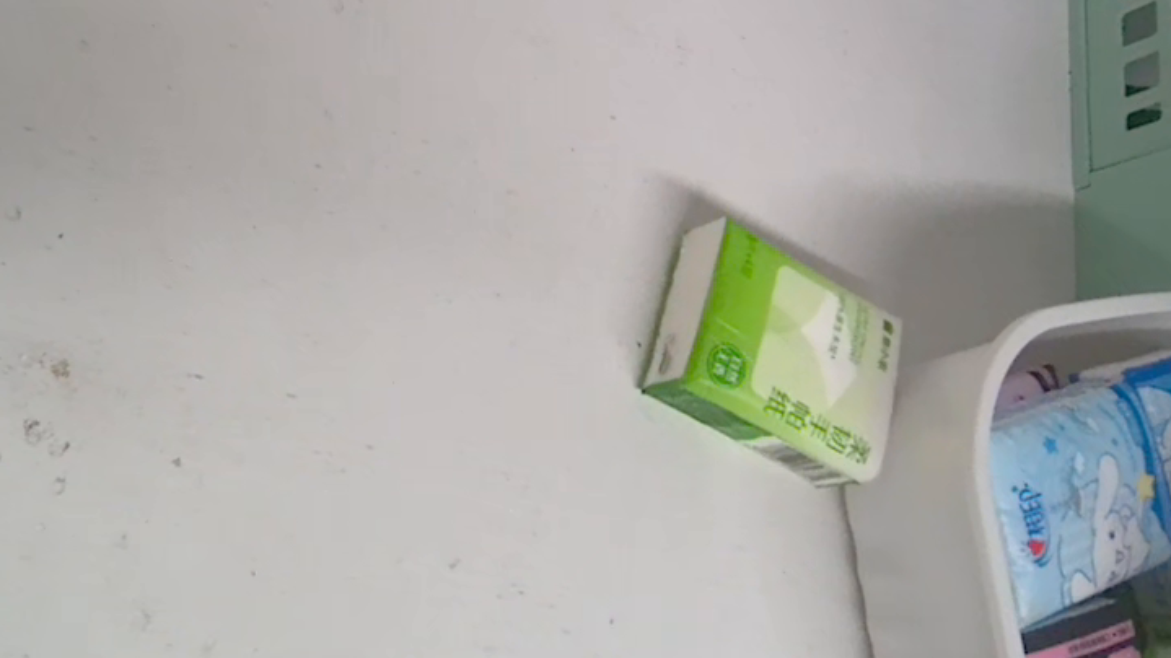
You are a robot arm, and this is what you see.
The real-world length of the green pack at pixel (772, 355) comes to approximately 7.8 centimeters.
For the green pack at pixel (772, 355), the width is 5.5 centimeters.
The green pack at pixel (772, 355) sits 32.6 centimeters from the camera.
